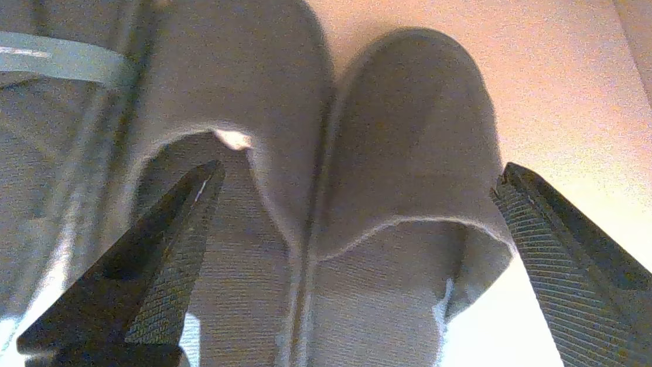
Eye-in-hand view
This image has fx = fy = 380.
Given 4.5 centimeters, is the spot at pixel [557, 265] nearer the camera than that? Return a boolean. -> False
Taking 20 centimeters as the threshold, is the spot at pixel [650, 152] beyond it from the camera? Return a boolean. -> True
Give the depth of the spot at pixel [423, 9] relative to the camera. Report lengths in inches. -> Close to 12.3 inches.
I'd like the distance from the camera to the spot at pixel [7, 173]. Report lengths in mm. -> Approximately 171 millimeters.
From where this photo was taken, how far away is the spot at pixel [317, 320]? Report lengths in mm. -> Roughly 210 millimeters.
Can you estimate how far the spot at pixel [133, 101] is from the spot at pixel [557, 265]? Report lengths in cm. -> Straight line: 20.8 centimeters.
